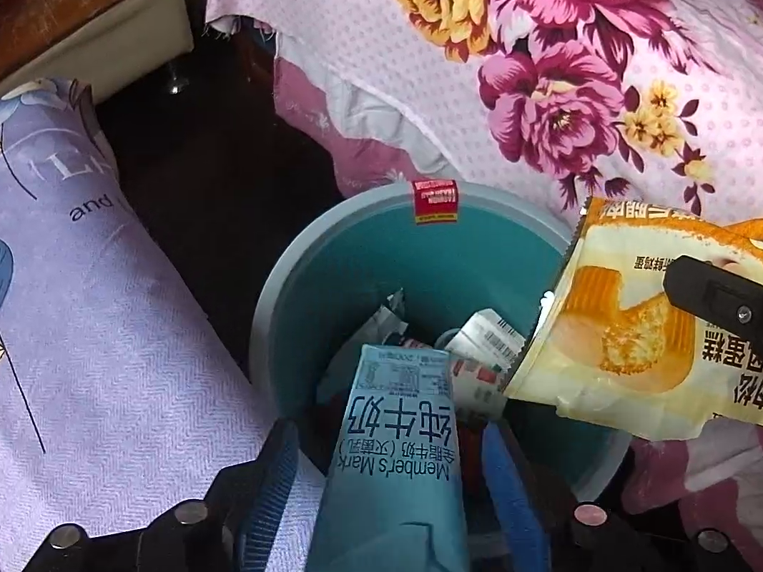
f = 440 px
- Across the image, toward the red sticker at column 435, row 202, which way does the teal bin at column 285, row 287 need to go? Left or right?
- right
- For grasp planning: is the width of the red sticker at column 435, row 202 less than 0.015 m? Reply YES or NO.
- NO
